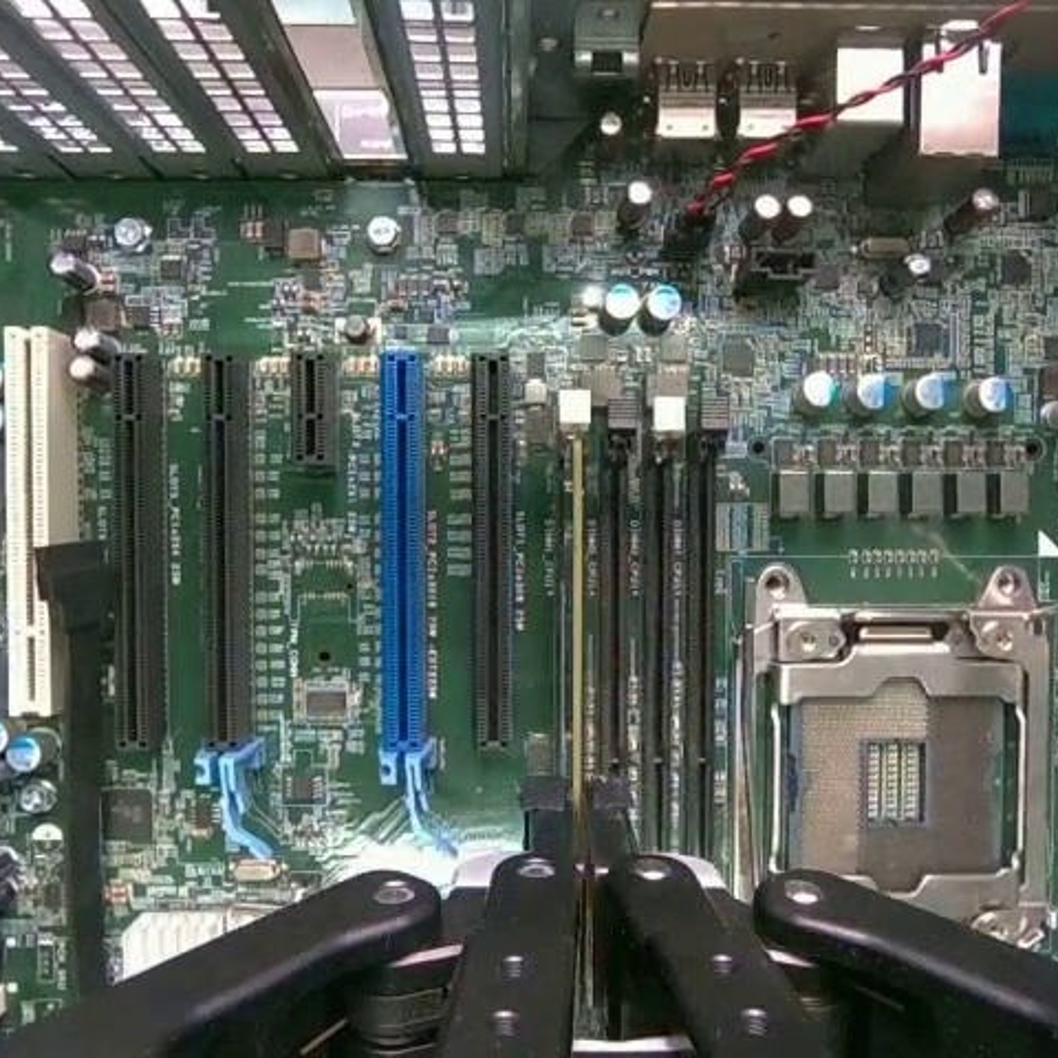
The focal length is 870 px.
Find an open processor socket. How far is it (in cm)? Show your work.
Position in the image: (898, 759)
Opposite edges: (772, 757), (1049, 752)
Size in pixels = √((1049 - 772)² + (757 - 752)²) = 277 px
Real size ≈ 6.8 cm
Distance from the camera = focal length × real size / size in pixels = 870 × 6.8 / 277 = 21.4 cm
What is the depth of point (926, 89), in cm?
17.7
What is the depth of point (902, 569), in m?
0.208
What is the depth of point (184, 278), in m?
0.204
